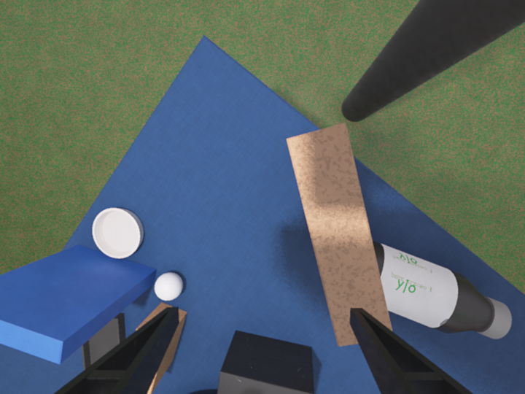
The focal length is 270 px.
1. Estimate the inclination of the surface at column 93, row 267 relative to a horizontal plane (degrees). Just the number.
90
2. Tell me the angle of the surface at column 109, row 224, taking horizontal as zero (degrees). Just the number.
0
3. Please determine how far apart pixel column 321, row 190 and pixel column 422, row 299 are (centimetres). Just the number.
15
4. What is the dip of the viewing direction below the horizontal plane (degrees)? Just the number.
79
